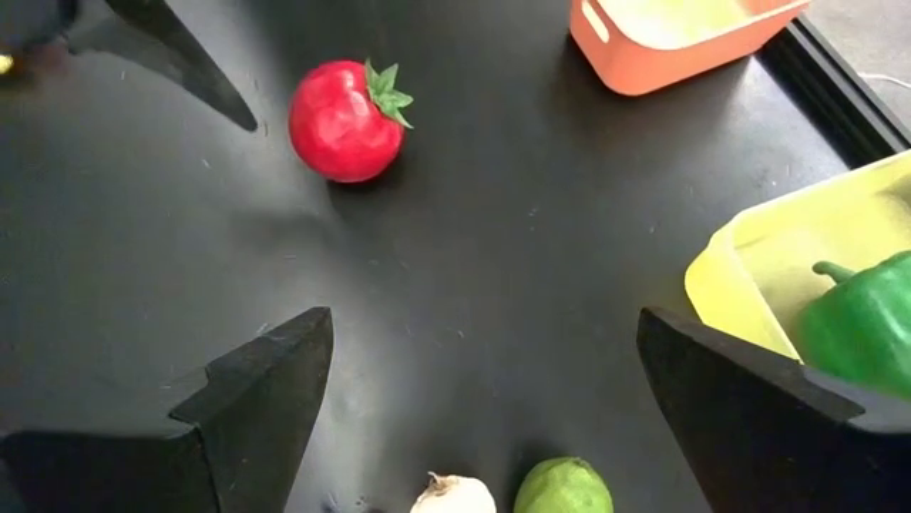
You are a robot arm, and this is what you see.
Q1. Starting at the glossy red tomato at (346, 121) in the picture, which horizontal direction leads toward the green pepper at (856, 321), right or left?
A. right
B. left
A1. A

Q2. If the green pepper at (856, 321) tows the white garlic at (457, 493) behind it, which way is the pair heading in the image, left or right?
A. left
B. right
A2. B

